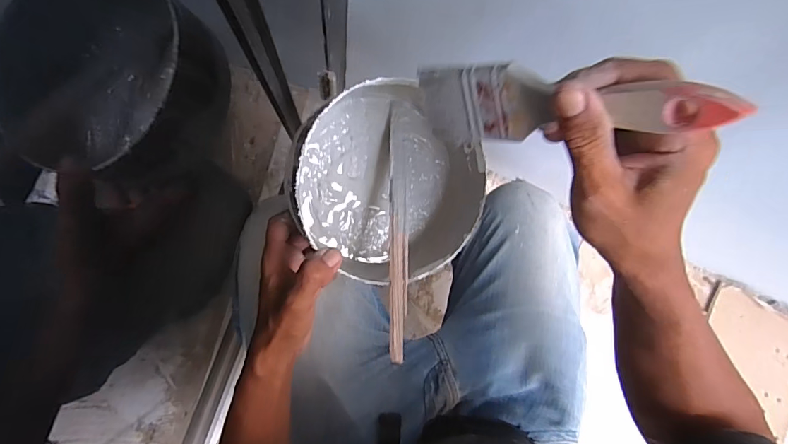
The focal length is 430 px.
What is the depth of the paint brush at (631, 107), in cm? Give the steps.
Edges: (425, 113), (749, 101)
Actual size parallel to the image plane ≈ 18.7 cm
Size in the image = √((749 - 425)² + (113 - 101)²) = 324 px
Distance from the camera = focal length · actual size / size in the image = 430 · 18.7 / 324 = 24.8 cm
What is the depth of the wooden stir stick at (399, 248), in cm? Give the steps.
Edges: (399, 105), (398, 364)
Actual size parallel to the image plane ≈ 23.4 cm
Size in the image = √((399 - 398)² + (364 - 105)²) = 259 px
Distance from the camera = focal length · actual size / size in the image = 430 · 23.4 / 259 = 38.8 cm
